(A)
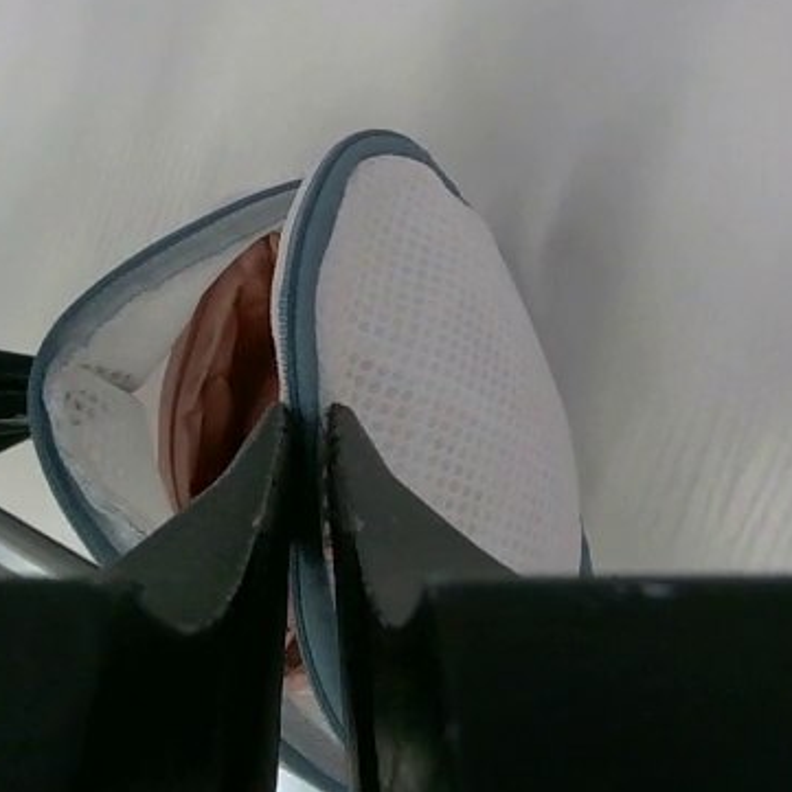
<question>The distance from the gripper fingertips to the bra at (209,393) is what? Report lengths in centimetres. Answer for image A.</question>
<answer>6.1</answer>
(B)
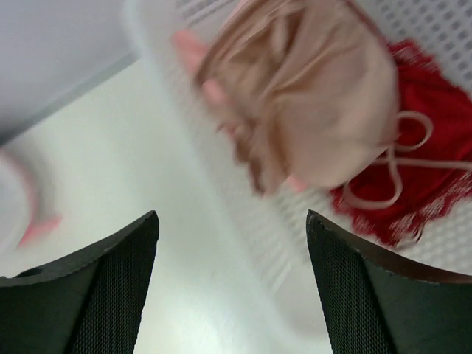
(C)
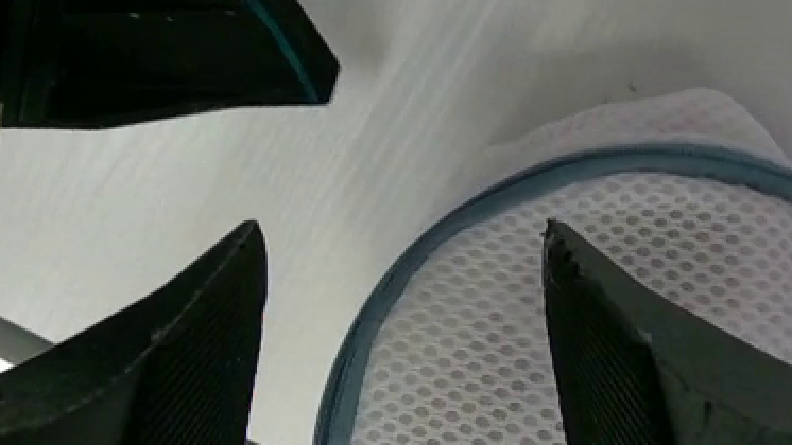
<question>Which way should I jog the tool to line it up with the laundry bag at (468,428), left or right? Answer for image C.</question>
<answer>right</answer>
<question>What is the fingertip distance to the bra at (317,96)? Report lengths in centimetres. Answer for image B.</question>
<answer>13.5</answer>
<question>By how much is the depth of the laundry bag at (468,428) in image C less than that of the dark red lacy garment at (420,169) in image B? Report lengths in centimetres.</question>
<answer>7.1</answer>
